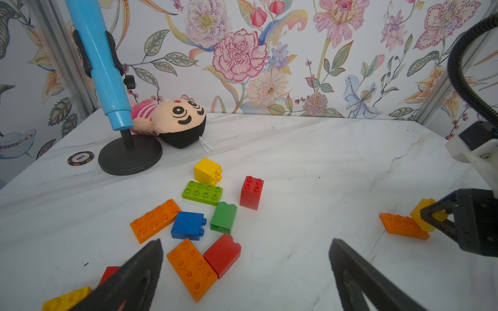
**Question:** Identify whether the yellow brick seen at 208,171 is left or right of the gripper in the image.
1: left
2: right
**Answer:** 1: left

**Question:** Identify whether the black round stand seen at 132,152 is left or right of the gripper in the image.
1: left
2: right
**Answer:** 1: left

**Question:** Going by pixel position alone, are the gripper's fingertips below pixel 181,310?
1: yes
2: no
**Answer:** 2: no

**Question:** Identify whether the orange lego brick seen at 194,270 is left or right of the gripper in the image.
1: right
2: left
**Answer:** 2: left

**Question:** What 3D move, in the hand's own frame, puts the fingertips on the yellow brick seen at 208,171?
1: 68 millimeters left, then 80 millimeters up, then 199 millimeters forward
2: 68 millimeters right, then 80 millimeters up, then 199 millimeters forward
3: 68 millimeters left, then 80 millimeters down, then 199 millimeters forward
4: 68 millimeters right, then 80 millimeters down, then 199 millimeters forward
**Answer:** 3: 68 millimeters left, then 80 millimeters down, then 199 millimeters forward

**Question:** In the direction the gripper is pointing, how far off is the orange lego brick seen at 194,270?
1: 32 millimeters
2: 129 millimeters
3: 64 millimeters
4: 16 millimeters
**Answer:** 3: 64 millimeters

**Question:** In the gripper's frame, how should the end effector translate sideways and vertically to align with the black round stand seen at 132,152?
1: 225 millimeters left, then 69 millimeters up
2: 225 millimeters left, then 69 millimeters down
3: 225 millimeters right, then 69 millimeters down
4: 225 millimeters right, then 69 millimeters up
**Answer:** 2: 225 millimeters left, then 69 millimeters down

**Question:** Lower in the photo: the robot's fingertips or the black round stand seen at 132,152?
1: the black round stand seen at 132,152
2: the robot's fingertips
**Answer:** 2: the robot's fingertips

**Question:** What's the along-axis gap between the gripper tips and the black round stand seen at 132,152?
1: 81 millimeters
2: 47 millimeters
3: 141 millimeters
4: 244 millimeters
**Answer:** 4: 244 millimeters

